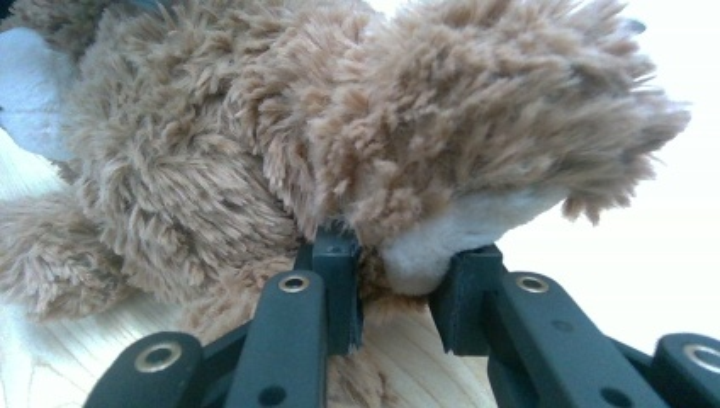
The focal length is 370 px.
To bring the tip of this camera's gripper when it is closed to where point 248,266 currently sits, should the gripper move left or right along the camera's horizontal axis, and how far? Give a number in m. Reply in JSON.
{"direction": "left", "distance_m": 0.040}

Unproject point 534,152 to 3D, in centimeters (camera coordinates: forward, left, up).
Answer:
(6.5, -3.1, 0.9)

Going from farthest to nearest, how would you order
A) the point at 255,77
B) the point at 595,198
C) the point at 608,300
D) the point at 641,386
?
the point at 608,300, the point at 255,77, the point at 595,198, the point at 641,386

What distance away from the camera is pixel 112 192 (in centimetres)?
10.6

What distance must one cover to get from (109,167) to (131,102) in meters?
0.020

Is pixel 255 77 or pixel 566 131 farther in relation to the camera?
pixel 255 77

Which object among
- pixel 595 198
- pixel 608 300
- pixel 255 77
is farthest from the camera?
pixel 608 300

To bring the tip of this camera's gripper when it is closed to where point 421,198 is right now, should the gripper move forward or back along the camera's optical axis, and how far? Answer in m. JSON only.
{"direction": "back", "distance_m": 0.038}

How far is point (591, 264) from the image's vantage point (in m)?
0.151

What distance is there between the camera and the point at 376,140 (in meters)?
0.074

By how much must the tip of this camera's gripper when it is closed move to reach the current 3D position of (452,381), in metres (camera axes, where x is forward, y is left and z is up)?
(0.016, -0.024, -0.055)

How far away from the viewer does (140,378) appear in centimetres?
5.1

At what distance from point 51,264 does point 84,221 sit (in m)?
0.019

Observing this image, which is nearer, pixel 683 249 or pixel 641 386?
pixel 641 386

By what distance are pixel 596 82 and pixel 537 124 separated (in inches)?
0.45

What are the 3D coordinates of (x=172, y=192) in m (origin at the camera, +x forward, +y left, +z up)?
(0.102, 0.052, 0.003)

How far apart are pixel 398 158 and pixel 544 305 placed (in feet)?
0.124

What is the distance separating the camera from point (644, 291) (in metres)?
0.139

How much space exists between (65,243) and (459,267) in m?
0.139

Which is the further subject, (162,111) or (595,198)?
(162,111)

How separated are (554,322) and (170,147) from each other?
0.102 metres

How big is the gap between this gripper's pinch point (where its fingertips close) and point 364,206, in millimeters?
36

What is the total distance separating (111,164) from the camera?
0.343 feet

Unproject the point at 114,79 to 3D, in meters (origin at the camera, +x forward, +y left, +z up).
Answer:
(0.109, 0.073, 0.037)

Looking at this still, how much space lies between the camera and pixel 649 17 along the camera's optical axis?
11.70 inches

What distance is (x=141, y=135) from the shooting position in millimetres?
102

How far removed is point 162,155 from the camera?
0.335ft
